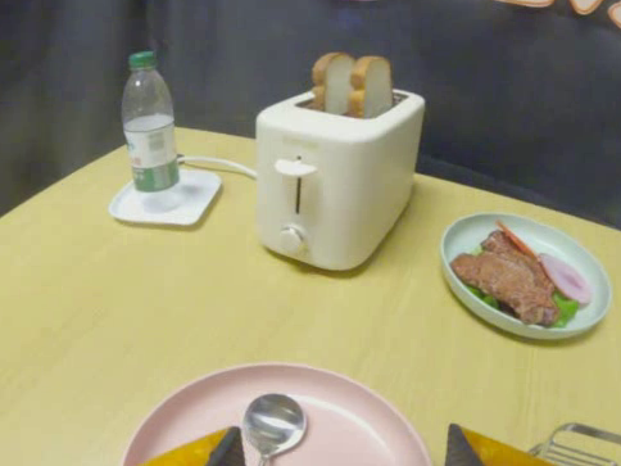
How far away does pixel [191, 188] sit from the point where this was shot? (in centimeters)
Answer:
About 58.9 cm
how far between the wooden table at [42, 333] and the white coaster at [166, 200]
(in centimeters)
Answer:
About 25.6 cm
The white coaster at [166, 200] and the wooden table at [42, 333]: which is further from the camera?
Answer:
The white coaster
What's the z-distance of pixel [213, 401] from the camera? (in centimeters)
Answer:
About 28.4 cm
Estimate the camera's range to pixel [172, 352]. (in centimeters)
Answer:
About 34.4 cm
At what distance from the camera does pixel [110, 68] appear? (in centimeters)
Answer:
About 83.7 cm
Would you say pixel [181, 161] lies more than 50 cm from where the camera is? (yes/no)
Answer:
Yes
